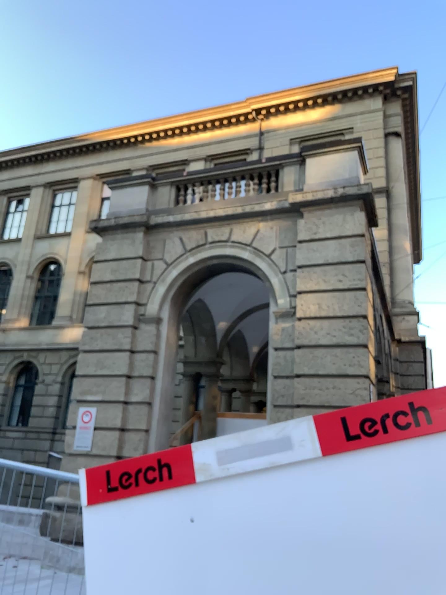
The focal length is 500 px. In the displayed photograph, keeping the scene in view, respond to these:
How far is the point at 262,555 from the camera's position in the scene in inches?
70.5

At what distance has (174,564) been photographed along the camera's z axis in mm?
1880

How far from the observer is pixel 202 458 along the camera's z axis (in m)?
1.96

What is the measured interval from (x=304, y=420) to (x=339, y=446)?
0.51 ft

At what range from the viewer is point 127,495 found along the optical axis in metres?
2.00

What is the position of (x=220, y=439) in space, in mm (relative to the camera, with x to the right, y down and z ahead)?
(-6, 584, 1972)

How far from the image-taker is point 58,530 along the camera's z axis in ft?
7.90

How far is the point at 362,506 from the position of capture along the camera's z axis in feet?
5.67

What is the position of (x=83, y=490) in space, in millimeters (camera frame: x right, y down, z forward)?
(-573, 825, 2070)

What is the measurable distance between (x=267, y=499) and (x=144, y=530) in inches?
20.2

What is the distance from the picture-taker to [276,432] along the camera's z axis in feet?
6.20

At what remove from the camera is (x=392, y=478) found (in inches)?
67.8

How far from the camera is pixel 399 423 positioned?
1757 mm

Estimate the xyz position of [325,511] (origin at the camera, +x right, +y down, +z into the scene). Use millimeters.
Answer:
(365, 778, 1767)
